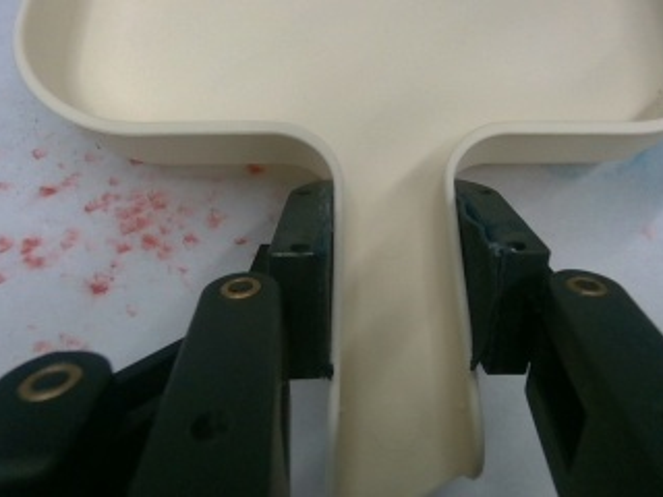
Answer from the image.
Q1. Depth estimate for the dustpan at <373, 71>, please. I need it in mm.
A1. 117 millimetres

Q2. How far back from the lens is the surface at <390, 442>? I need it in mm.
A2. 95 millimetres

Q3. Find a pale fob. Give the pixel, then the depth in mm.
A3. no pale fob in view

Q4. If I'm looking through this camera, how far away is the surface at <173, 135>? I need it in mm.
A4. 95 millimetres

